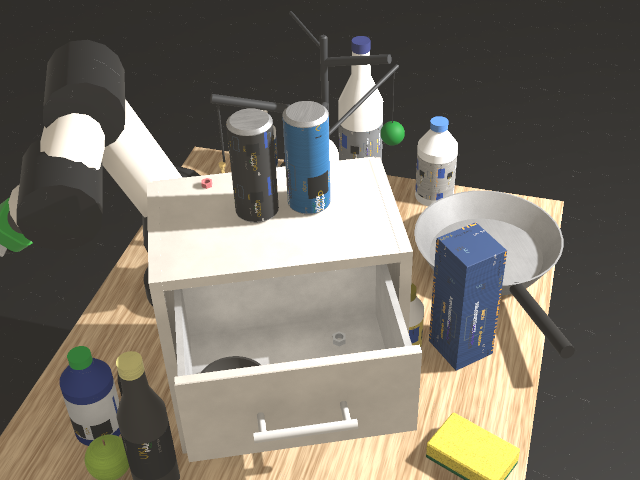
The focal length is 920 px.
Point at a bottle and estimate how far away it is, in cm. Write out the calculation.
Pixel: (436, 163)
Edge pixels: (434, 201), (439, 116)
Apparent span = √((439 − 434)² + (201 − 116)²) = 85 px
Physical span ≈ 15.3 cm
Depth = focal length × physical span / apparent span = 920 × 15.3 / 85 = 165.6 cm
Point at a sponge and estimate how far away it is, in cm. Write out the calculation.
Pixel: (471, 451)
Edge pixels: (435, 433), (509, 473)
Apparent span = √((509 − 435)² + (473 − 433)²) = 84 px
Physical span ≈ 10.7 cm
Depth = focal length × physical span / apparent span = 920 × 10.7 / 84 = 117.2 cm
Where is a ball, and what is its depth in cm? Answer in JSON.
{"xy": [392, 133], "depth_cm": 149.2}
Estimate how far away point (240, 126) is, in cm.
103.7
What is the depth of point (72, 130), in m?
1.181
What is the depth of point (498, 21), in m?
3.615
